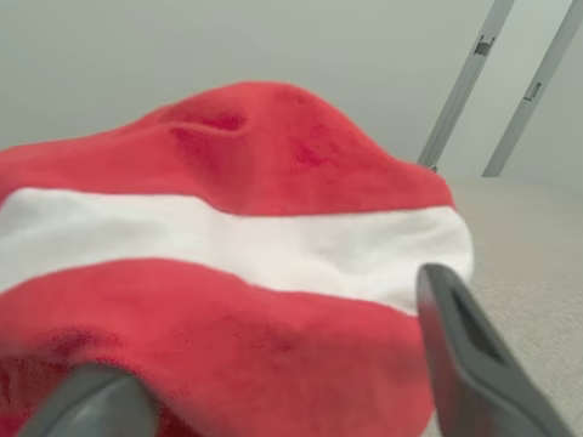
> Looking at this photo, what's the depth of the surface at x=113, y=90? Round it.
The surface at x=113, y=90 sits about 70 cm away.
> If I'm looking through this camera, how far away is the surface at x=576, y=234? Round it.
Somewhere near 59 cm.
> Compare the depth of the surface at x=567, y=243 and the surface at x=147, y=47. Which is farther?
I'd go with the surface at x=147, y=47.
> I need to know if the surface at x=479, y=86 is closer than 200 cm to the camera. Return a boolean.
True
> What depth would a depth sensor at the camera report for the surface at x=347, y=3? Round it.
87 cm or so.
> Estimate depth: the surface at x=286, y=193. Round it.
The camera is 13 cm from the surface at x=286, y=193.
